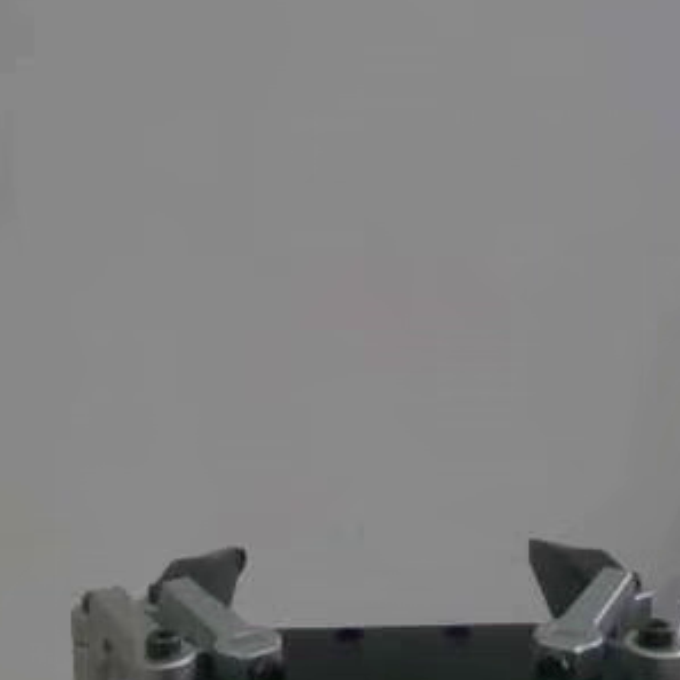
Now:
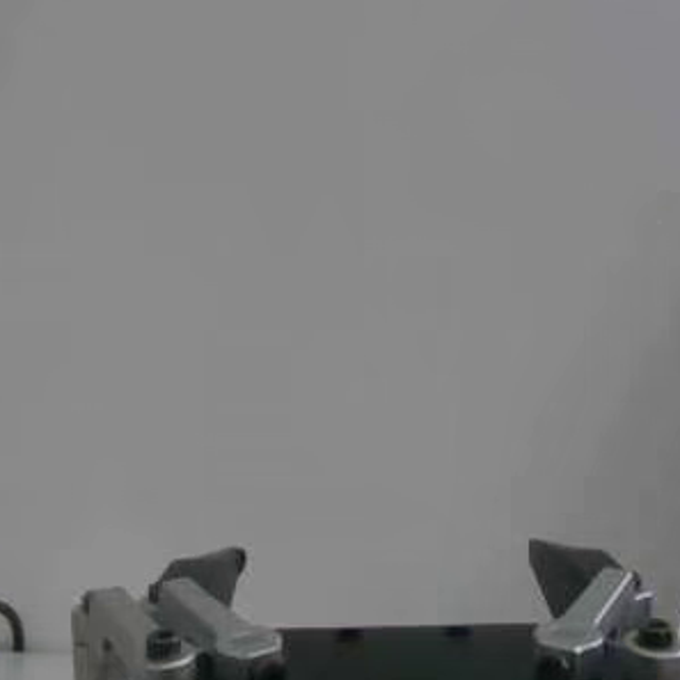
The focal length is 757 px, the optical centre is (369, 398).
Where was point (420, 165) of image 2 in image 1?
[467, 270]
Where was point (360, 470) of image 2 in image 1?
[403, 584]
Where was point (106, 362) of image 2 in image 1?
[146, 469]
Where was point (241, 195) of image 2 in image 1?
[286, 300]
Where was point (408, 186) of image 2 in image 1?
[455, 291]
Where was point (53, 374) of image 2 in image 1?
[93, 480]
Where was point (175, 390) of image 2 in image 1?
[214, 498]
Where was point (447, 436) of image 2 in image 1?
[494, 549]
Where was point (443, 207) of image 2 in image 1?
[490, 312]
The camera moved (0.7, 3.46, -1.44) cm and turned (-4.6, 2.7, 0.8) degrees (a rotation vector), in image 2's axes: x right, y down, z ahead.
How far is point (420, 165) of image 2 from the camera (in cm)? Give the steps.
Match in image 1: (467, 270)
Lens distortion: small
Corrected for the turn = (467, 270) rotated by (4.6, -2.7, -0.8) degrees = (430, 206)
Disparity in y = 206 - 165 = 41 px
Pixels from centre = 206 - 398 = -192 px
Depth = (focal length × move down - pixels from centre × move ahead) / disparity = (757 × 3.46 - (-192) × (-1.44)) / 41 = (2619.22 - 276.48) / 41 = 2342.74 / 41 = 57.1 cm
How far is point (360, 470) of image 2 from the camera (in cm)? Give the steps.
Match in image 1: (403, 584)
Lens distortion: small
Corrected for the turn = (403, 584) rotated by (4.6, -2.7, -0.8) degrees = (369, 520)
Disparity in y = 520 - 470 = 50 px
Pixels from centre = 520 - 398 = 122 px
Depth = (focal length × move down - pixels from centre × move ahead) / disparity = (757 × 3.46 - 122 × (-1.44)) / 50 = (2619.22 - (-175.68)) / 50 = 2794.9 / 50 = 55.9 cm
